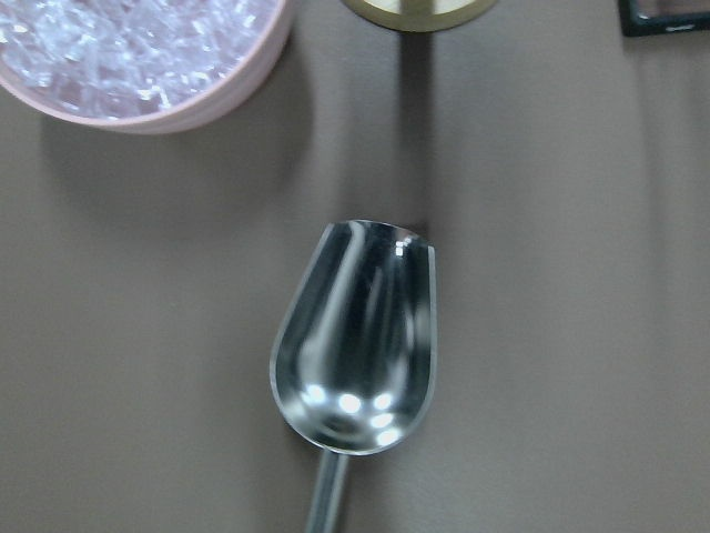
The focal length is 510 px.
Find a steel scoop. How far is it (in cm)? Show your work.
Position in the image: (355, 350)
Edge pixels: (270, 376), (434, 376)
Span in pixels = 434 - 270 = 164 px
Actual span ≈ 10.1 cm
Depth = focal length × actual span / span in pixels = 510 × 10.1 / 164 = 31.4 cm
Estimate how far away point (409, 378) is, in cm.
31.8
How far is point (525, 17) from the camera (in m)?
0.357
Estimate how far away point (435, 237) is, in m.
0.351
